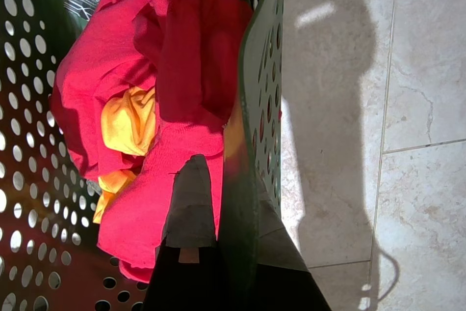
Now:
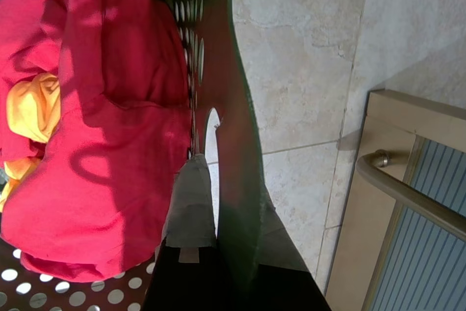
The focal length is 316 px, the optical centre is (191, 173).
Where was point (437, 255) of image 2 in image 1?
out of view
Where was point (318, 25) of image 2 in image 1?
out of view
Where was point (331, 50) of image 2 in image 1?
out of view
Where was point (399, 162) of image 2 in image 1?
out of view
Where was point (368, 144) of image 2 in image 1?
out of view
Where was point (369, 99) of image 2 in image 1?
out of view
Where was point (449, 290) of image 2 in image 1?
out of view
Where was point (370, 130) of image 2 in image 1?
out of view
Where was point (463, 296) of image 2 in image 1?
out of view
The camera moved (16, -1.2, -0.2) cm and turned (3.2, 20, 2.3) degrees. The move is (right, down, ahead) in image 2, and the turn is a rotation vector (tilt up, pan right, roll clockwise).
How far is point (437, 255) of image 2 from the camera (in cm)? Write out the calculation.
In image 1: out of view, so can't triangulate
Depth ≈ 50.9 cm
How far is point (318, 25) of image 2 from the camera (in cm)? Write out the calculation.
In image 1: out of view, so can't triangulate
Depth ≈ 50.0 cm
